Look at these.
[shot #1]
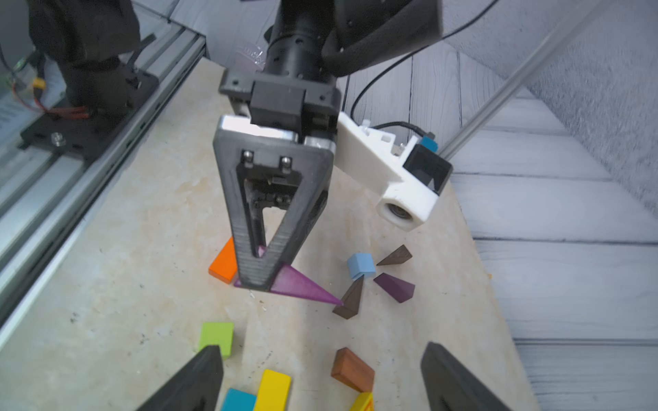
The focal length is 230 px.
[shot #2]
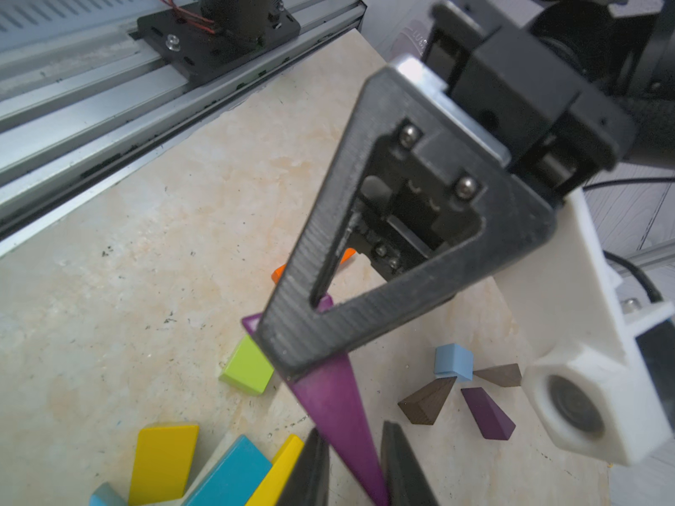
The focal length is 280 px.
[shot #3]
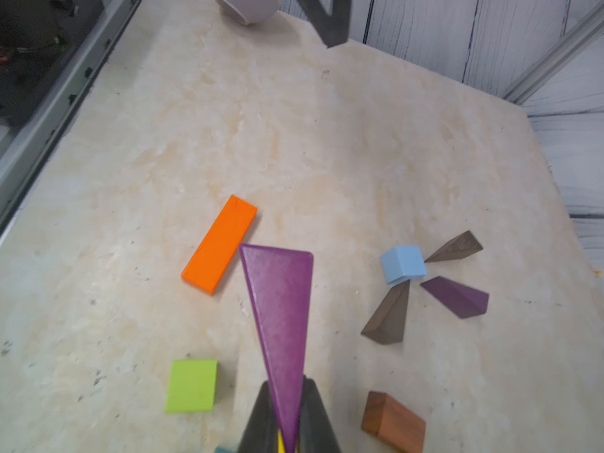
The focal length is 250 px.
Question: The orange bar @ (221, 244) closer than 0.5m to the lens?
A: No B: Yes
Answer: B

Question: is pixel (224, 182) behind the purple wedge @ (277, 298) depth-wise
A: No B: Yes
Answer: B

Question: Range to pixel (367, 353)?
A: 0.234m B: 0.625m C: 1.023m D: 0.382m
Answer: A

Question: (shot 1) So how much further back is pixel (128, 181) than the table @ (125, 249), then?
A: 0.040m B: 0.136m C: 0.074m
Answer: A

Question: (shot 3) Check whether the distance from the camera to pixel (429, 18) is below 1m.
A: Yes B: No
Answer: A

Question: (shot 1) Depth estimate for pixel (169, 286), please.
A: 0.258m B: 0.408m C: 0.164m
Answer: A

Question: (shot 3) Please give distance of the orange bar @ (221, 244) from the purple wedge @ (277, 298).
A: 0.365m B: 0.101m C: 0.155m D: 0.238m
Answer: C

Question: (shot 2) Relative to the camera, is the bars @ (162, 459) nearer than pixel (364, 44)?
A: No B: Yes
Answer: B

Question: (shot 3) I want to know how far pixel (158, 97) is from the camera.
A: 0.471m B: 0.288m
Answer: B

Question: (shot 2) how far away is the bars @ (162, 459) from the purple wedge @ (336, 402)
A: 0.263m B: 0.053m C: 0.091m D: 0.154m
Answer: D

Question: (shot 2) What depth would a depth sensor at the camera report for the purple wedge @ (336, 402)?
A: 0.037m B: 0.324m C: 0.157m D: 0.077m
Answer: D

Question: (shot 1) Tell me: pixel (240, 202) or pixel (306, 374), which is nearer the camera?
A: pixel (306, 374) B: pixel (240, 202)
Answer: B

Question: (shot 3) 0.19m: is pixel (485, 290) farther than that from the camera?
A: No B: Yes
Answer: B

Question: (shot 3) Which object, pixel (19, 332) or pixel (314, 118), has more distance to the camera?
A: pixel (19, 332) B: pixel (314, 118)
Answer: B

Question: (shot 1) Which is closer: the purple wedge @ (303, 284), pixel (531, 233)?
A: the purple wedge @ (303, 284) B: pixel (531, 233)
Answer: A

